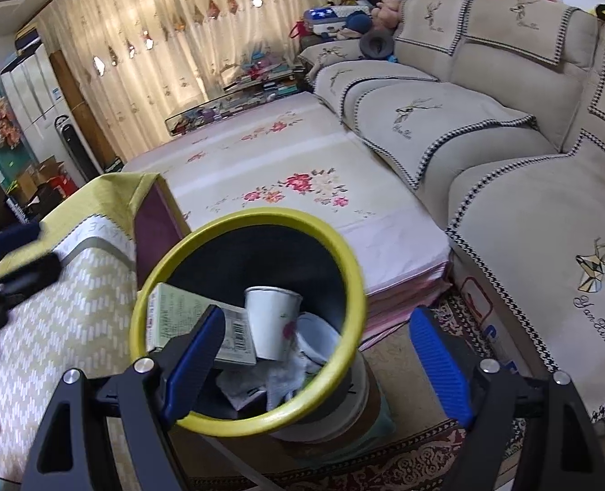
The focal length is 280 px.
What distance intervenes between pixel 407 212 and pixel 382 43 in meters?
1.388

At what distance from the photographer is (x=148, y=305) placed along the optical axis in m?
0.252

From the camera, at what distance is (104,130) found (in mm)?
2165

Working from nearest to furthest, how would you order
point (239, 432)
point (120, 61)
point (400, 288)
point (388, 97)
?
1. point (239, 432)
2. point (400, 288)
3. point (388, 97)
4. point (120, 61)

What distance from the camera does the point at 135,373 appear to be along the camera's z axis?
0.068 metres

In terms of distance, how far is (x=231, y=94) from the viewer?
2.165m

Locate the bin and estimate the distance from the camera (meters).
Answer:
(247, 425), 0.159 meters

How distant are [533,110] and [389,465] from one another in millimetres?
1284

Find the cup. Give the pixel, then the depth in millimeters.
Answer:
(270, 321), 312 millimeters

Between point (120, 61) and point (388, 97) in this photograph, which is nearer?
point (388, 97)

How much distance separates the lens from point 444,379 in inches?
2.99

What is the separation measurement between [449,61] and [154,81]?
2525 mm

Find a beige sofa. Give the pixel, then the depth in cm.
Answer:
[546, 212], 42.3 cm

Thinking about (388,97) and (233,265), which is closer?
(233,265)

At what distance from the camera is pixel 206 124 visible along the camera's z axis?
215.5cm

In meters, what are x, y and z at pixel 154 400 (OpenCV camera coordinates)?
(-0.044, 0.045, 0.064)

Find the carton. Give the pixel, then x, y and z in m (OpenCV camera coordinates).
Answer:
(170, 316), at (-0.127, 0.068, 0.241)

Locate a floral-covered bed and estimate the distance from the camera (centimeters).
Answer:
(288, 176), 122.6 centimeters

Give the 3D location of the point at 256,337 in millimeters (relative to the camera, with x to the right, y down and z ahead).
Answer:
(-53, 105, 305)

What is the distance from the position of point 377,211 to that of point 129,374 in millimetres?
937

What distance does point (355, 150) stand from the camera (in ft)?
4.102

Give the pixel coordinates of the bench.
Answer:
(66, 330)

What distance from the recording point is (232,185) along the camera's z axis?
129.6cm
